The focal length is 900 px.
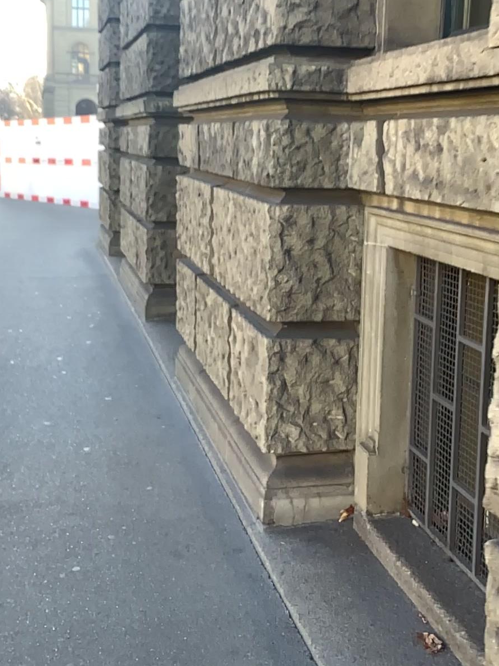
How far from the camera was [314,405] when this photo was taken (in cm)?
346

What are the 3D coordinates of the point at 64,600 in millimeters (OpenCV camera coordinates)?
(-605, 868, 3035)

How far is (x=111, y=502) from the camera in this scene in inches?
150

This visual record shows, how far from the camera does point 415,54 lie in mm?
2583

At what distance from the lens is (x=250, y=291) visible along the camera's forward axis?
12.2ft

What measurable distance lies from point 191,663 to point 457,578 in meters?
0.87

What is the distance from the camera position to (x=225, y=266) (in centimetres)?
405

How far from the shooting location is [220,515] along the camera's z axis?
370 centimetres

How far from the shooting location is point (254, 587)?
311 centimetres

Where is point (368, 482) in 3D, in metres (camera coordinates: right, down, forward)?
(0.44, 0.55, 3.40)

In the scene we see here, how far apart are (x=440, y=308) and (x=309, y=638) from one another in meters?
1.13

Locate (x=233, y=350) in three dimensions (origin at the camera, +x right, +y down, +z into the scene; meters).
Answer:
(-0.07, 0.08, 3.93)

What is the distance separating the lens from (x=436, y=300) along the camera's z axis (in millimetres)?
3080

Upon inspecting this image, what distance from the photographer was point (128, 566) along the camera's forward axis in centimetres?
327
